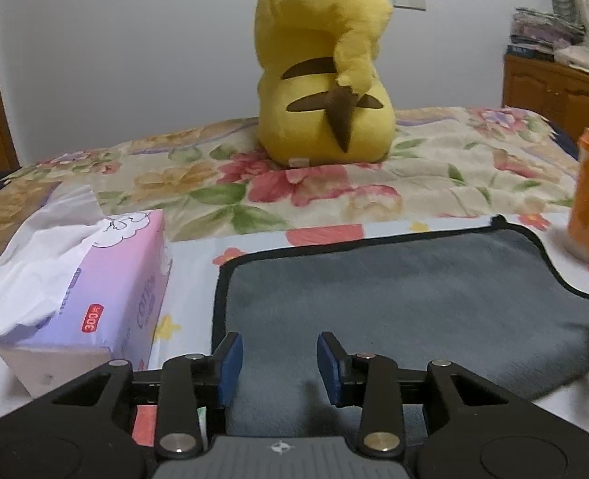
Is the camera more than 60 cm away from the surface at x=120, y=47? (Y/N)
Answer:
Y.
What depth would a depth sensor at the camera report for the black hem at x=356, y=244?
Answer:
31.1 cm.
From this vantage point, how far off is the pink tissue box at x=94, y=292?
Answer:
18.1 cm.
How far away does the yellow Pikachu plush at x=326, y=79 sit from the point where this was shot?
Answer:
49.0 cm.
